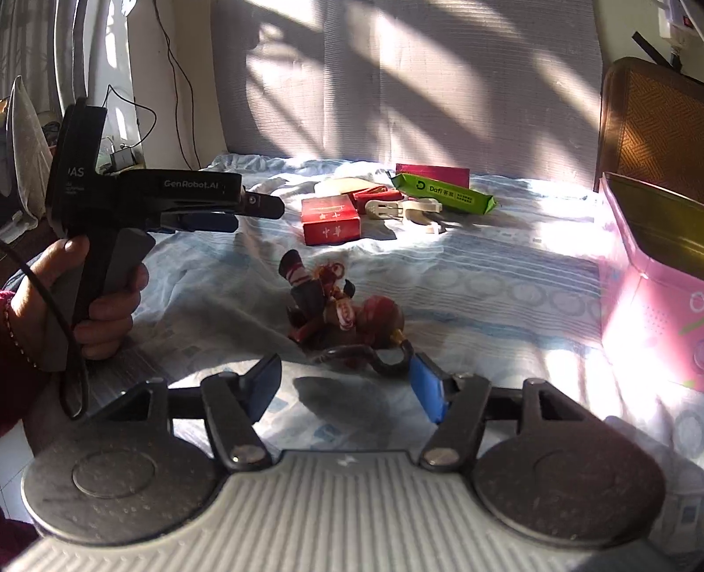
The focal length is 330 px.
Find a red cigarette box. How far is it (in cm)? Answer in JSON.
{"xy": [331, 219], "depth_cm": 31.2}
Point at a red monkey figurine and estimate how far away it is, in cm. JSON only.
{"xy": [341, 310], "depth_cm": 17.5}
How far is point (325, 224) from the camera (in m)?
0.310
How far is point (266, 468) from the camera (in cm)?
5.5
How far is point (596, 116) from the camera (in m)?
0.320
